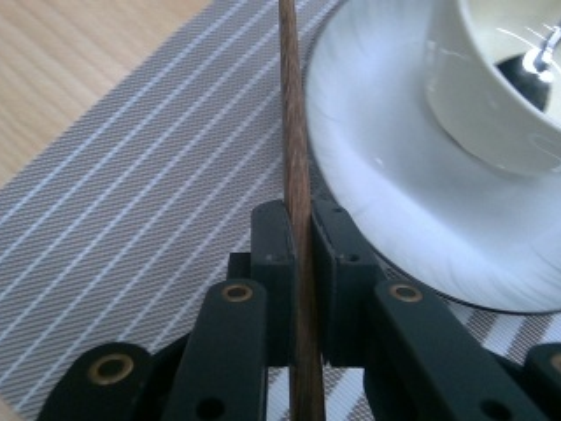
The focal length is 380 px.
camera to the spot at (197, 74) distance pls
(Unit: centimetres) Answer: Looks like 20 centimetres.
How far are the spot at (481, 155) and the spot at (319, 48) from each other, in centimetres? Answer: 9 centimetres or so.
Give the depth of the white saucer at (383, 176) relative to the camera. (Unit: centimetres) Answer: It's about 19 centimetres away.
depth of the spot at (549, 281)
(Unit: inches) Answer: About 7 inches from the camera.
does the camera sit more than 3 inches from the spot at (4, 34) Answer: yep
